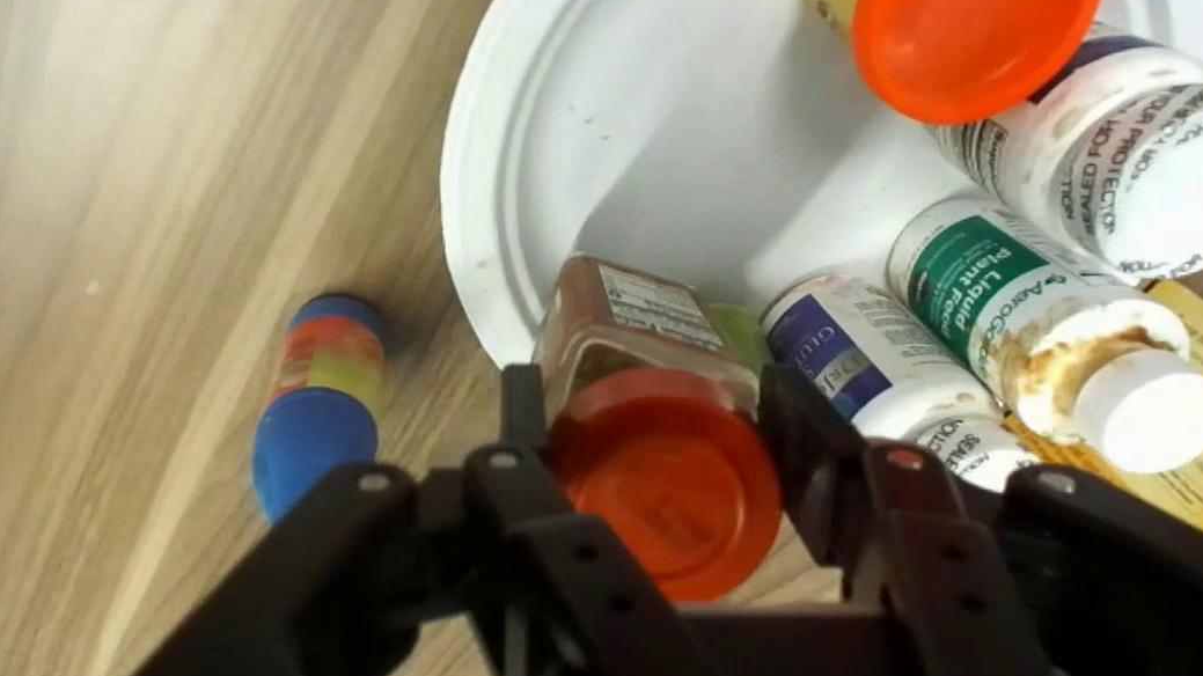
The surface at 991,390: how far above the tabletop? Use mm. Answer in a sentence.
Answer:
Its height is 60 mm.
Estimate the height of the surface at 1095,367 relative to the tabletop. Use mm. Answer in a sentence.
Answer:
Its height is 78 mm.
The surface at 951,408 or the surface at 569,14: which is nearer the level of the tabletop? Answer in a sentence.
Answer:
It's the surface at 569,14.
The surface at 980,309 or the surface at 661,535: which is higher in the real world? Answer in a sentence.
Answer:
The surface at 661,535 is higher.
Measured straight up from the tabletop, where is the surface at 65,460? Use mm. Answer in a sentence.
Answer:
It's 0 mm up.
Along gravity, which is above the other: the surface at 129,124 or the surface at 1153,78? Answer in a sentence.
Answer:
The surface at 1153,78 is higher.
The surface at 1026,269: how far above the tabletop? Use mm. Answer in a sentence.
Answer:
Its height is 44 mm.
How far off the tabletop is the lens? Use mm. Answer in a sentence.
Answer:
It's 236 mm up.
